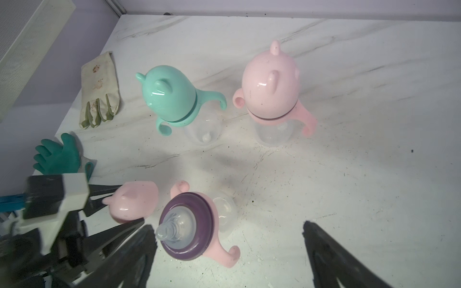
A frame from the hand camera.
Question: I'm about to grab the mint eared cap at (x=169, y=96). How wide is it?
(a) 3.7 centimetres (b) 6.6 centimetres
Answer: b

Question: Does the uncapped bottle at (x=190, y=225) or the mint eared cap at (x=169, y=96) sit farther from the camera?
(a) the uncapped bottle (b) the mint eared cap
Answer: b

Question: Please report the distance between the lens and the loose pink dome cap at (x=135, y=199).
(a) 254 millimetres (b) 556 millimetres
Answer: a

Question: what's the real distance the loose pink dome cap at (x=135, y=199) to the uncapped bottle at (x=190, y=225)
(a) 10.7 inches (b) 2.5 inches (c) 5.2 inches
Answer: c

